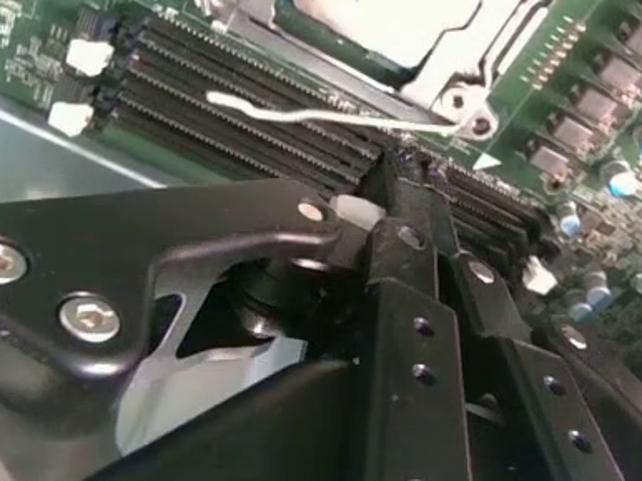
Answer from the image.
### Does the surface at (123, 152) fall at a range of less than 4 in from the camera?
No

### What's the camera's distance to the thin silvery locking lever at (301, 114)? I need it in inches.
7.6

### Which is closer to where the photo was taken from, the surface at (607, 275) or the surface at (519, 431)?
surface at (519, 431)

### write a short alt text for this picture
a black robotic gripper reaches over a green computer motherboard with long black slots.

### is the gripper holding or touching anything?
nothing clearly held, fingertips are over the board

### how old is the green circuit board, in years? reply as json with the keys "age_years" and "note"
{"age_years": null, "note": "can't tell the board's age from a photo"}

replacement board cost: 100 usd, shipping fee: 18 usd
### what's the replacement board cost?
100 usd

